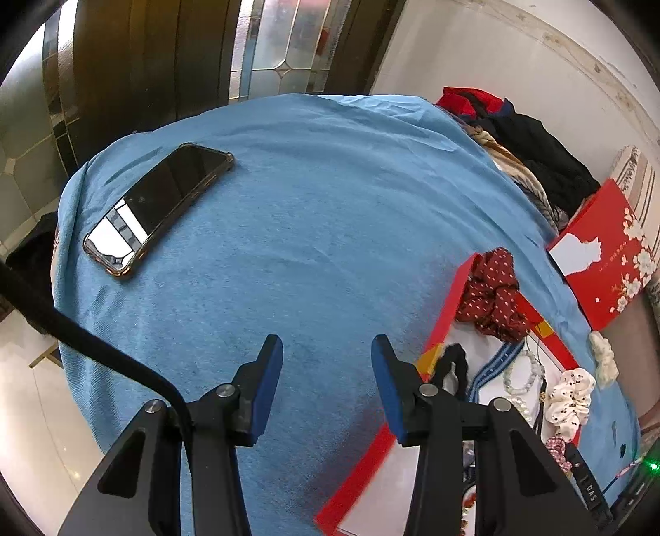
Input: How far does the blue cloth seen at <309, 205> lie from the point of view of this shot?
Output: It's 0.224 m away.
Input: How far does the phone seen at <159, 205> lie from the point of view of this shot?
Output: It's 0.178 m away.
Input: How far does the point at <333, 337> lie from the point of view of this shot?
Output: It's 0.167 m away.
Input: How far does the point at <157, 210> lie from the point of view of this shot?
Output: It's 0.175 m away.
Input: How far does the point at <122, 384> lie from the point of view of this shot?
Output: It's 0.113 m away.
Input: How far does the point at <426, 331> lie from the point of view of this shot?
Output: It's 0.189 m away.
